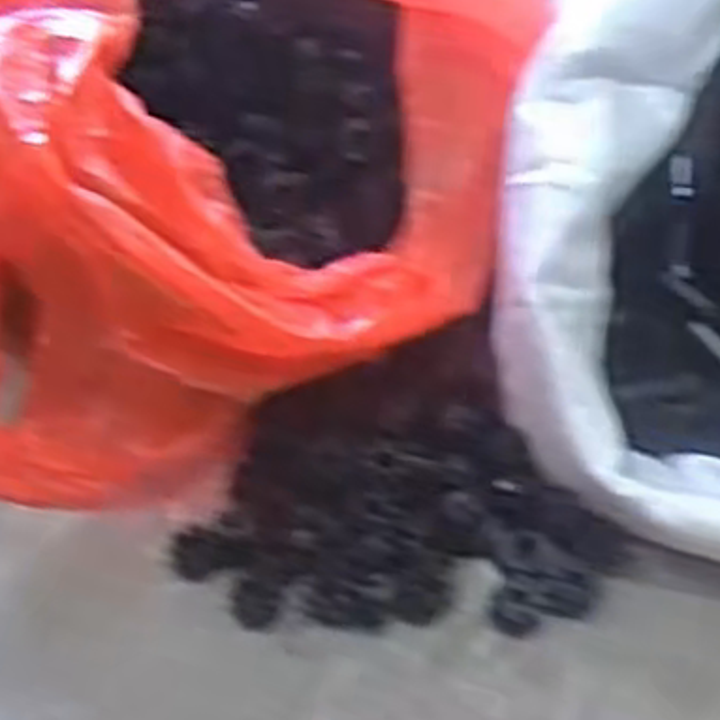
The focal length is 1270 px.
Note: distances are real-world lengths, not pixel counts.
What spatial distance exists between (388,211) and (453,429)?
0.114 meters

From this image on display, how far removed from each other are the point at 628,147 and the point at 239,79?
19.2 cm

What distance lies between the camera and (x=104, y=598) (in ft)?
1.449

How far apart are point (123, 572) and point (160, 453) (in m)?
0.051

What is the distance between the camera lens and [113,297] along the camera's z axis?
0.452 m

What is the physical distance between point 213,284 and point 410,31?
0.171m

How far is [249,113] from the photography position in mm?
591

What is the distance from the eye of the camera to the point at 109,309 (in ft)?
1.494

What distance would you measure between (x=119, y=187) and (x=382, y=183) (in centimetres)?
15.5

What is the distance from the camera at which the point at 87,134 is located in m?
0.452

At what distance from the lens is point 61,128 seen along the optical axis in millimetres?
449

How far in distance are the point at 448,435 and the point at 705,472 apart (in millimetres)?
91

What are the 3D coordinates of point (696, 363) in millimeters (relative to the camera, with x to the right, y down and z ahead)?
(125, 2, 494)

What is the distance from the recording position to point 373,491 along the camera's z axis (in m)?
0.462

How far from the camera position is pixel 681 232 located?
0.545m

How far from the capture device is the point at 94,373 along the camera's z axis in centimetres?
47.1

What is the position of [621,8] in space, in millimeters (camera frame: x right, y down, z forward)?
(93, -125, 480)

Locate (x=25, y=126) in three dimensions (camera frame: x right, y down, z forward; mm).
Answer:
(-117, -82, 444)
